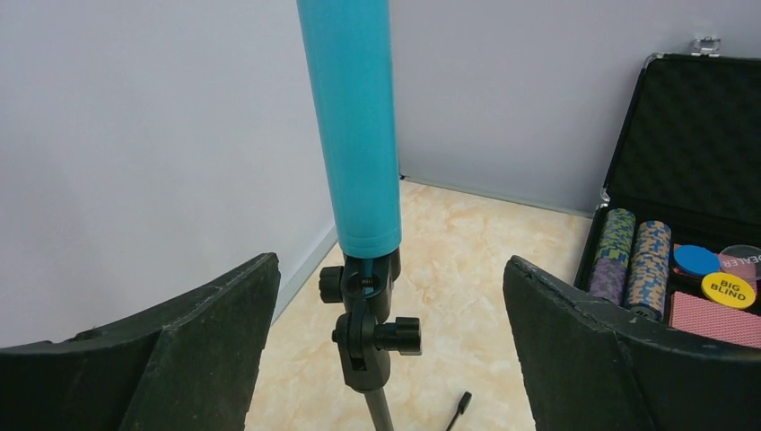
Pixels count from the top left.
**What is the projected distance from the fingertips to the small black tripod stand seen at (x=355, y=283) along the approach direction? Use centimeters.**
Close to 1.0 cm.

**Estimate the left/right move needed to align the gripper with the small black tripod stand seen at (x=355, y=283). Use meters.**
0.014 m to the left, approximately.

